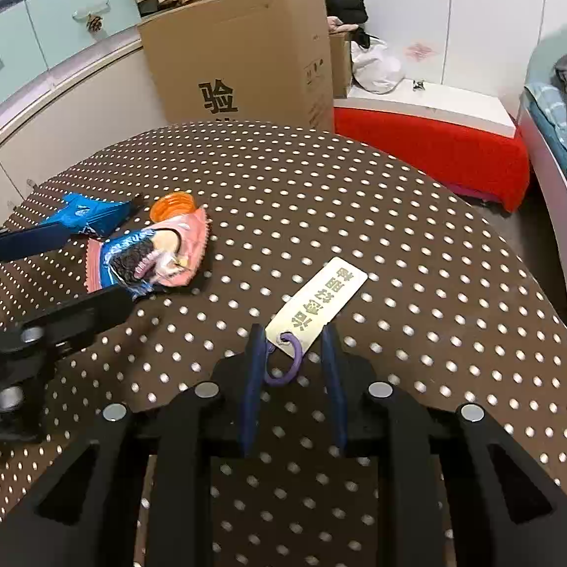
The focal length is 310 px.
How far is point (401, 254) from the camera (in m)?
0.152
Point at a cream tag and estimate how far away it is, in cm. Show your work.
Pixel: (325, 301)
Edges: (295, 293), (330, 321)
Size in pixels = sqrt((330 - 295)^2 + (321 - 293)^2) = 45 px
Real size ≈ 2.1 cm
Distance = focal length * real size / size in pixels = 310 * 2.1 / 45 = 14.5 cm
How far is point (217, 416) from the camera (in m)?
0.069
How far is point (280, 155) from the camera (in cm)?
22.2
